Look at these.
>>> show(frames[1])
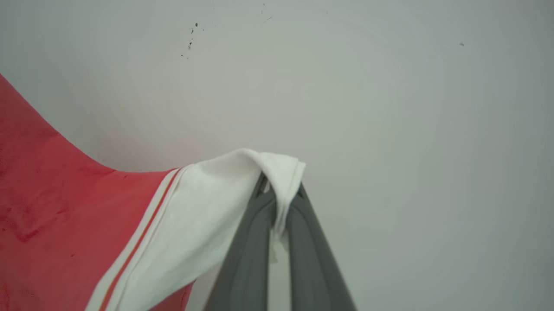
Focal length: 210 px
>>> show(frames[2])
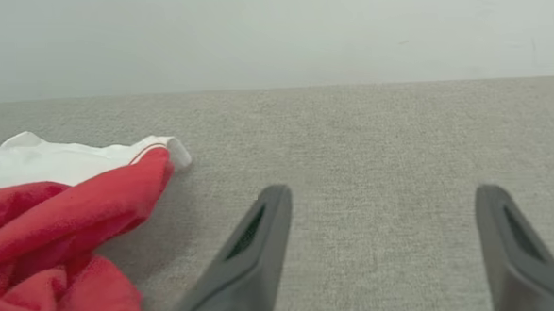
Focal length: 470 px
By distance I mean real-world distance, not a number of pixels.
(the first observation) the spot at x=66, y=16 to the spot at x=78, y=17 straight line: 19 mm
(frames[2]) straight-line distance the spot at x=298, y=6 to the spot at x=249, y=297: 502 mm
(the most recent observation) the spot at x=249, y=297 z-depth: 84 mm
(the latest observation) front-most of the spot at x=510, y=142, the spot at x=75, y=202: The spot at x=75, y=202
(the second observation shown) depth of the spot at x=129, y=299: 195 mm
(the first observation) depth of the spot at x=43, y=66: 323 mm
